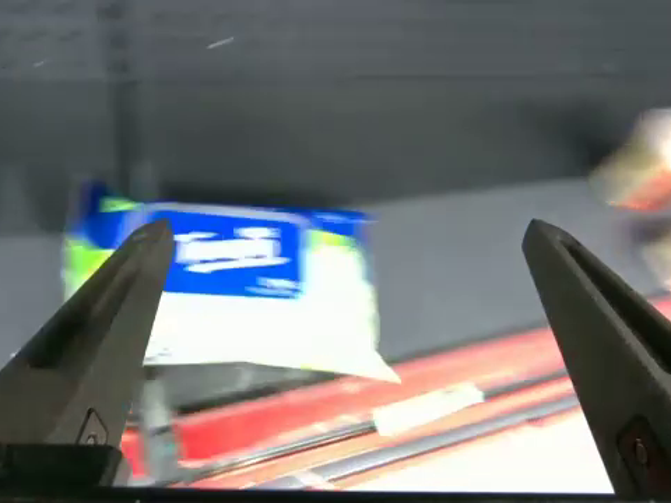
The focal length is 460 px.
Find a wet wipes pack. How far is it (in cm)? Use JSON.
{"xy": [270, 301], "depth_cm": 26.0}
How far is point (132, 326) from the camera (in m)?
0.10
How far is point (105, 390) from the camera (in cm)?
8.3
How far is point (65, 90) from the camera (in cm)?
37.9
